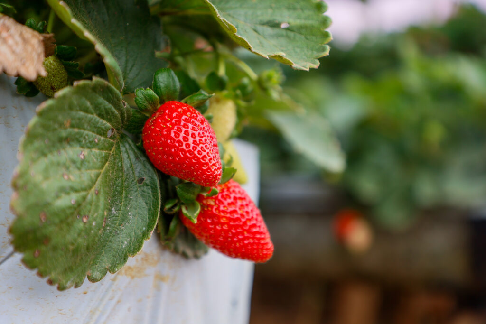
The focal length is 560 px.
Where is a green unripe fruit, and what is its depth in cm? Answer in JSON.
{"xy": [222, 117], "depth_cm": 26.9}
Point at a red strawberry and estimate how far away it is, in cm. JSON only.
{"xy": [231, 224], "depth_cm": 25.2}
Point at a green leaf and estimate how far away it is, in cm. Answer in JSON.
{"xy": [81, 187], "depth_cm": 20.2}
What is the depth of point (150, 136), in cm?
22.6
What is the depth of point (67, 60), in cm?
22.8
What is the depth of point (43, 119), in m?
0.187
